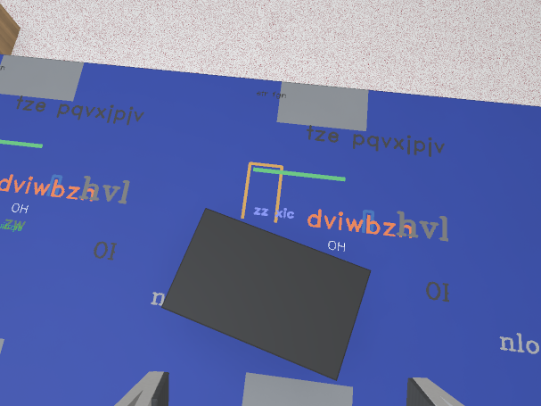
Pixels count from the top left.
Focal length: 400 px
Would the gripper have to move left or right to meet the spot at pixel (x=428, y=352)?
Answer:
right
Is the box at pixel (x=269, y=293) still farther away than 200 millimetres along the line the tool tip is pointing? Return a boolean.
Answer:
false
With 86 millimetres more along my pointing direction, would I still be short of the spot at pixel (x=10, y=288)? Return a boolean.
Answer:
true
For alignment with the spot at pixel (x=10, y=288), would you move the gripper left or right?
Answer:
left
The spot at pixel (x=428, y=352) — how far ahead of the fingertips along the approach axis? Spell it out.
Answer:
one hundred fifty-three millimetres
